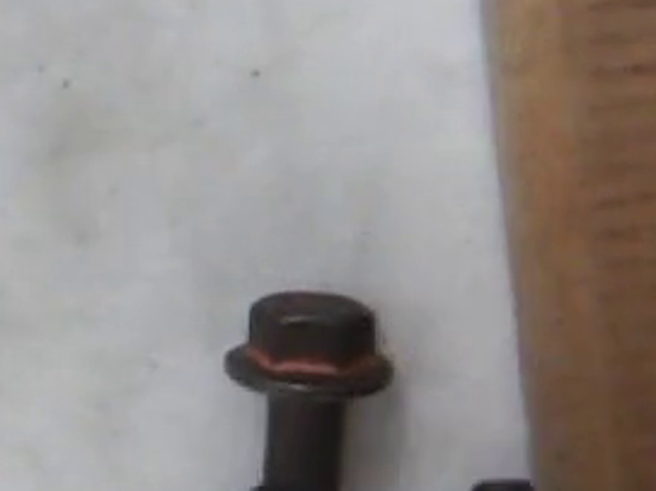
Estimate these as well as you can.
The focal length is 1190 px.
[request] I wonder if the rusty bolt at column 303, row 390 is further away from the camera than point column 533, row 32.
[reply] Yep.
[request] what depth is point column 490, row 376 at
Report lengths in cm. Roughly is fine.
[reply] I'd say 16 centimetres.
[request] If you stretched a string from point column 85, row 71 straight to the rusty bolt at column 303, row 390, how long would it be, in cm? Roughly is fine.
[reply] Around 5 centimetres.
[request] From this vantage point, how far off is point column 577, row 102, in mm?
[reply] Point column 577, row 102 sits about 150 millimetres away.
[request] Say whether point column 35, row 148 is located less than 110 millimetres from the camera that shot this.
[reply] Nope.
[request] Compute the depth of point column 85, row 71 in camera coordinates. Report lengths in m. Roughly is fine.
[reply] Roughly 0.15 metres from the viewpoint.
